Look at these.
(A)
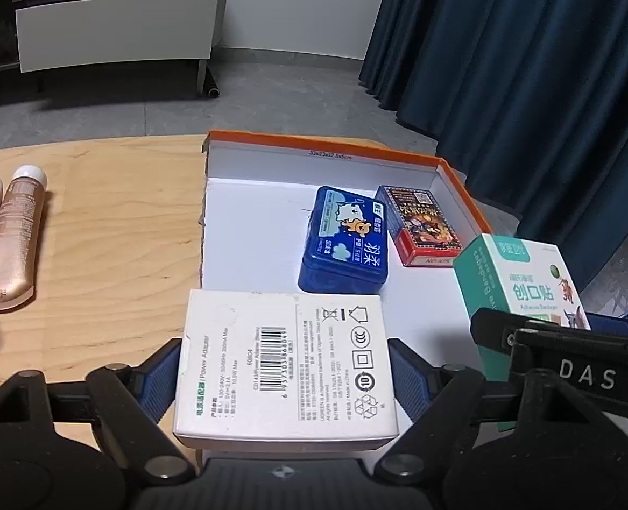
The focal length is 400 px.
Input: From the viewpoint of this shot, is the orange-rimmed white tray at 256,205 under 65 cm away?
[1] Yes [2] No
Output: 1
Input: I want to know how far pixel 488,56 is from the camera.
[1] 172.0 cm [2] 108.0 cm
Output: 2
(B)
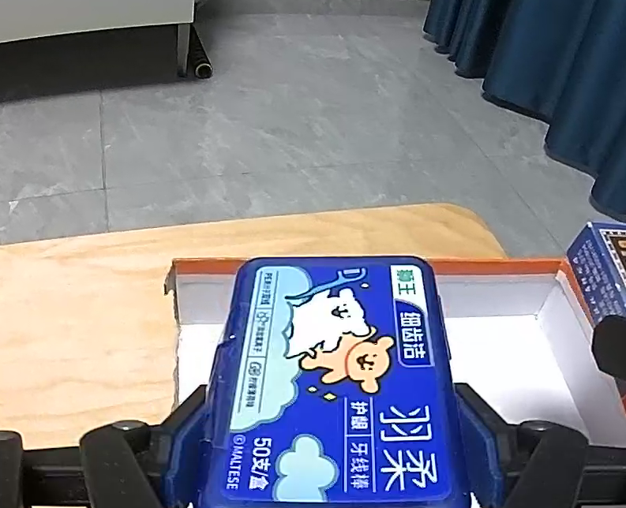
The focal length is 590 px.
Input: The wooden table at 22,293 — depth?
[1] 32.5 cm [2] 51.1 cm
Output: 1
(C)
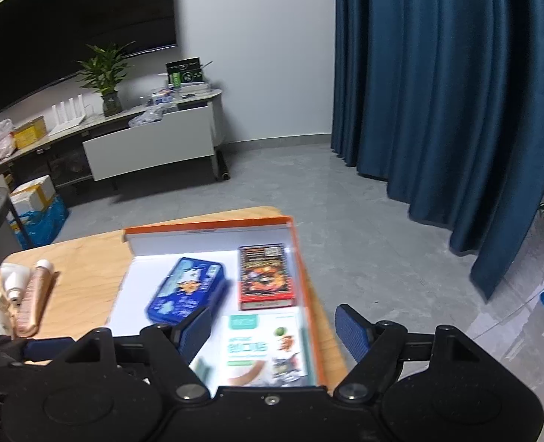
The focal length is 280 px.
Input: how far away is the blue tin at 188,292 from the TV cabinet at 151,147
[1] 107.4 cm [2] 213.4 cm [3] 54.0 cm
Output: 1
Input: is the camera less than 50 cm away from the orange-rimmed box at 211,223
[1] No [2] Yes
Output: 2
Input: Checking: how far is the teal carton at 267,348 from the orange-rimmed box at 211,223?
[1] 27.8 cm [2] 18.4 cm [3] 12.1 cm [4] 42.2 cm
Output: 2
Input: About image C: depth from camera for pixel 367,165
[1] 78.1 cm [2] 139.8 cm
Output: 2
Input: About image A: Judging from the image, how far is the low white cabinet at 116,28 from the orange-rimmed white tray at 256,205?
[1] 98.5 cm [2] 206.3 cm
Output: 1
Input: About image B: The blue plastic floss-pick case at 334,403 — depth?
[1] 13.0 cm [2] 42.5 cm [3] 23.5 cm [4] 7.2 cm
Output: 1
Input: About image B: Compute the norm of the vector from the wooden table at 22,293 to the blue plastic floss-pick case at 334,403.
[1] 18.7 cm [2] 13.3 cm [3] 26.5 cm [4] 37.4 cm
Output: 3
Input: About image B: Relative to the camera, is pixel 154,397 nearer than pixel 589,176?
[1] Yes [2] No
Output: 1
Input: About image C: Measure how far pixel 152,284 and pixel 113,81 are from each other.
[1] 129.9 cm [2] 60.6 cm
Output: 1
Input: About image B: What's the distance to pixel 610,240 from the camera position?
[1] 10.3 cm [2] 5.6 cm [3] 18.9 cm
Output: 3
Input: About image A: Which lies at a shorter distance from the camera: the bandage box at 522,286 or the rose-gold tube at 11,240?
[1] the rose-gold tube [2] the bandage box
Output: 2
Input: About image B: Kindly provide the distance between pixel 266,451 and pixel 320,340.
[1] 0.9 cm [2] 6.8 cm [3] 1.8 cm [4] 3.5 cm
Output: 4
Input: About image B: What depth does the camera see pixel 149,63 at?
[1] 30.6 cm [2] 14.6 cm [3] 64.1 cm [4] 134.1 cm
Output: 4
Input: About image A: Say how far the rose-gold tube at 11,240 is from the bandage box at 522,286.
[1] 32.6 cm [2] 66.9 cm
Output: 1
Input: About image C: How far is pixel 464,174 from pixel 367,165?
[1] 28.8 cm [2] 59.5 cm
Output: 2
